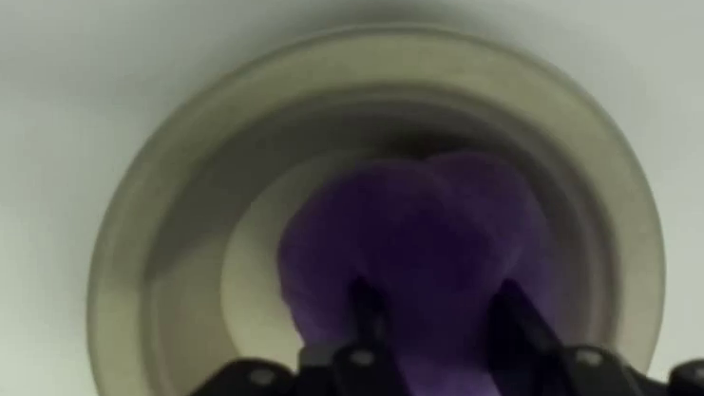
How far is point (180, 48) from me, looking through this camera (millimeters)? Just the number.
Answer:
196
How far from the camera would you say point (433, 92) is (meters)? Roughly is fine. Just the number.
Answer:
0.18
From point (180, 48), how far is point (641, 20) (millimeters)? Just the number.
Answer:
135
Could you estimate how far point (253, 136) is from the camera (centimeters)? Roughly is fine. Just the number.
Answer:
18
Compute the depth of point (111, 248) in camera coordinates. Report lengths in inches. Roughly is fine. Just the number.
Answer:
7
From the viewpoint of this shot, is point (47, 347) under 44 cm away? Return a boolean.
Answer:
true
